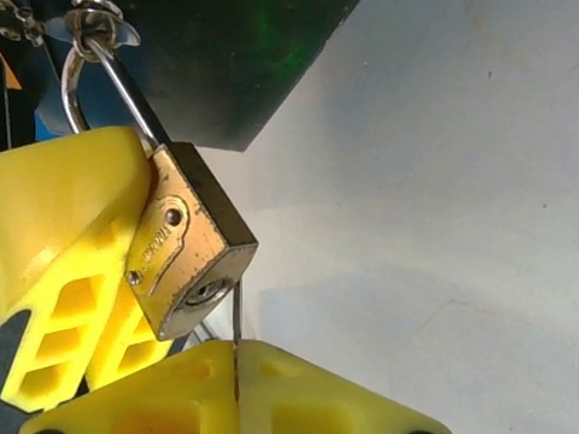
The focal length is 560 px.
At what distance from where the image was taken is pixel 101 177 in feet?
0.33

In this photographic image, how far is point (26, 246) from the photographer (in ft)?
0.32

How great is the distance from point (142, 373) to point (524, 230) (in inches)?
4.65

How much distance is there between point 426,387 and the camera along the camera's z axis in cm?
22.0

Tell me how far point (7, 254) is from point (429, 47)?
0.475ft

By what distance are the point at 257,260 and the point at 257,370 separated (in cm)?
32.0

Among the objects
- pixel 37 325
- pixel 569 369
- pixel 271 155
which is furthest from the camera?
pixel 271 155

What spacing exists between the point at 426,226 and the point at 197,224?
0.12 meters

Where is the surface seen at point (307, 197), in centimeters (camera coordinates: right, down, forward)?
(0.9, -1.1, 30.0)

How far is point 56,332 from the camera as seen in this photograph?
0.11m

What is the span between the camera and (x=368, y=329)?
25.7 centimetres

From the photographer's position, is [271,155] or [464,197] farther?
[271,155]

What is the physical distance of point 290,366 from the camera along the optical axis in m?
0.08

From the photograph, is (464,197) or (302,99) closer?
(464,197)

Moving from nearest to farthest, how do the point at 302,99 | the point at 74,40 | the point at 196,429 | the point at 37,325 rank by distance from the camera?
the point at 196,429 → the point at 37,325 → the point at 74,40 → the point at 302,99

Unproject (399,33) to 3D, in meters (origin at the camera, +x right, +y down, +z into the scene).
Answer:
(0.039, -0.066, 0.198)

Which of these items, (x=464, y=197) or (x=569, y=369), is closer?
(x=569, y=369)

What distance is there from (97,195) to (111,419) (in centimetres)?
4.4

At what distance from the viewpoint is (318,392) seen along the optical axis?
0.251 ft

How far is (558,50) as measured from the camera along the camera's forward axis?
13.9 cm

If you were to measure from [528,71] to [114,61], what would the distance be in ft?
0.35

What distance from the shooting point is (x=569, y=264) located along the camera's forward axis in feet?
0.49

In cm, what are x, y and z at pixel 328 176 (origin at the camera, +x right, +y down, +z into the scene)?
(1.8, -2.0, 27.1)
